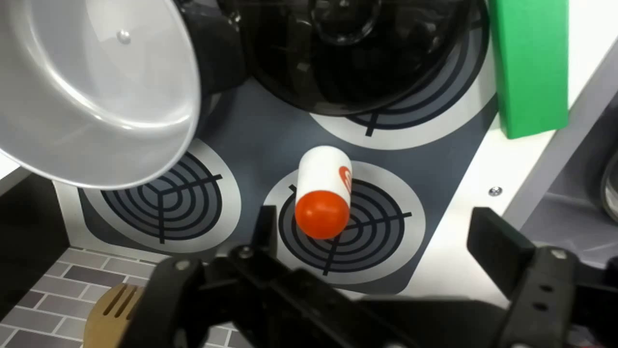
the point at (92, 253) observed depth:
29.5 centimetres.
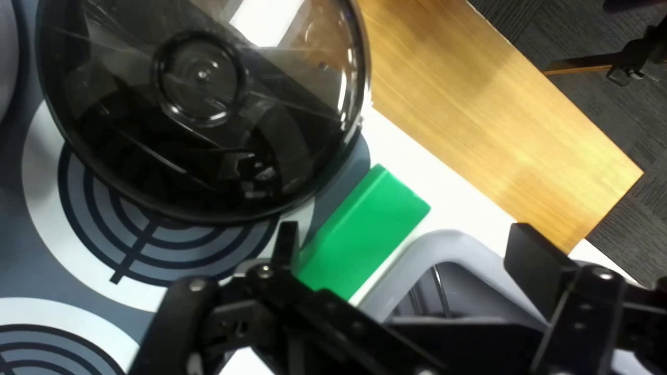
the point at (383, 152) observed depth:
16.7 centimetres.
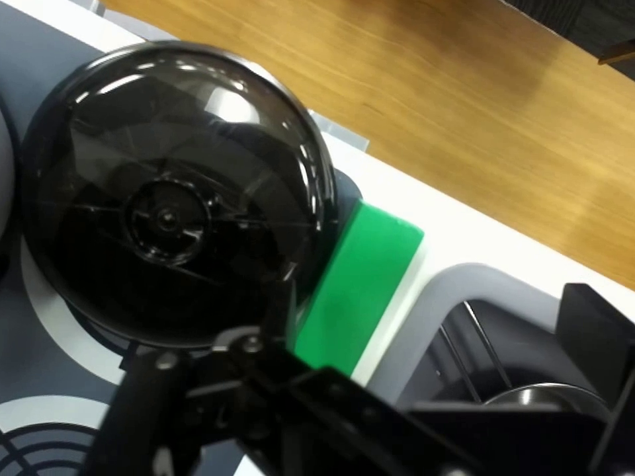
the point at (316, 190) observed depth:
19.1 centimetres.
